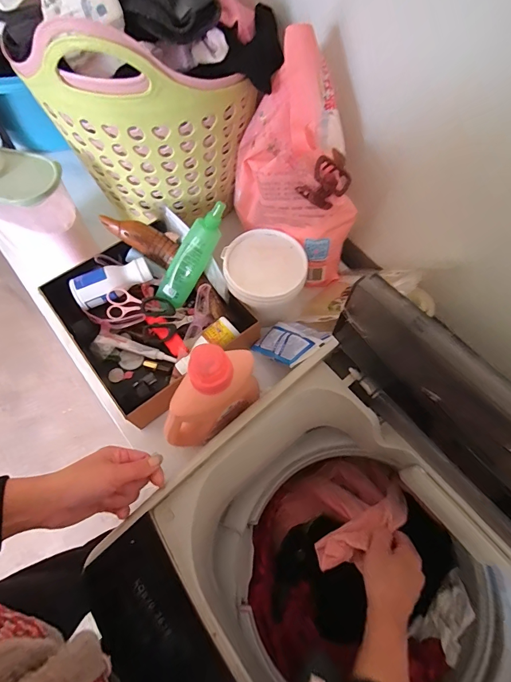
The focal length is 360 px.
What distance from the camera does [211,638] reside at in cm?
38.0

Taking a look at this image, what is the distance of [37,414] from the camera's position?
4.393 ft

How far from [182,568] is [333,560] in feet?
0.647

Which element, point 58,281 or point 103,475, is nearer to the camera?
point 103,475

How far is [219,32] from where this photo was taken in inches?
17.46

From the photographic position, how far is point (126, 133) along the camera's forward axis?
496mm

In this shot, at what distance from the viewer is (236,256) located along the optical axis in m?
0.585

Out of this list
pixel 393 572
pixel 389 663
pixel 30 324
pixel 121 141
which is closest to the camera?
pixel 389 663

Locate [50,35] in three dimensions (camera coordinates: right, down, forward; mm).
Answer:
(-216, -322, 385)

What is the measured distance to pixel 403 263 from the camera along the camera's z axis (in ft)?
2.061

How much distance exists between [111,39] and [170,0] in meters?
0.138

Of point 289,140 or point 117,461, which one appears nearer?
point 117,461

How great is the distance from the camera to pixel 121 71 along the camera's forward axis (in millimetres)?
443

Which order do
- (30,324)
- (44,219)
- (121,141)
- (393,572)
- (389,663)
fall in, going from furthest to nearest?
(30,324) → (44,219) → (121,141) → (393,572) → (389,663)

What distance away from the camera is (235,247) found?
23.25 inches

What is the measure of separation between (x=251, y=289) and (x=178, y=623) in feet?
1.387

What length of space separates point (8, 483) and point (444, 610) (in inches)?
25.73

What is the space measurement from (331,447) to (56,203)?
585 mm

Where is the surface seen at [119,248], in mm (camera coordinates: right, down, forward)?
(-235, -160, 629)

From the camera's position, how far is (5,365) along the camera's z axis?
1.402m

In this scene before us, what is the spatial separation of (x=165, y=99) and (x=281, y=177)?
17.4 centimetres

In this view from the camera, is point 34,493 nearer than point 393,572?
Yes

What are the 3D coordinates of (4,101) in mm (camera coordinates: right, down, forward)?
(-459, -438, 667)
